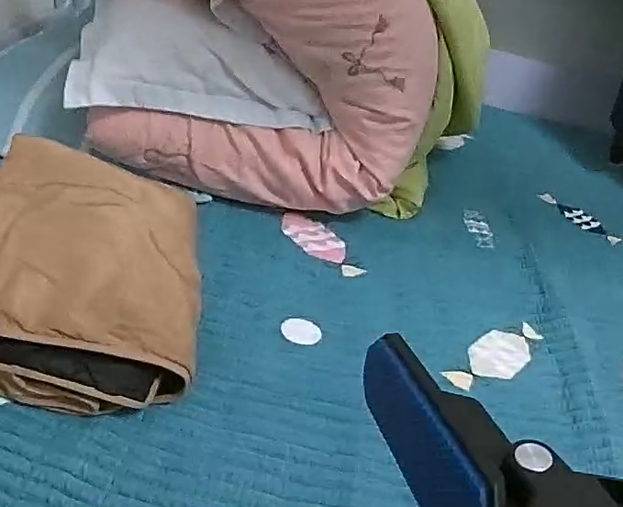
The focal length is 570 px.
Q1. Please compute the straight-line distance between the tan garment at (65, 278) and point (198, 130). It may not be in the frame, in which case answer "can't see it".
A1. Straight line: 31.7 centimetres.

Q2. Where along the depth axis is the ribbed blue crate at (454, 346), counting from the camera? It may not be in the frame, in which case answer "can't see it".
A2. can't see it

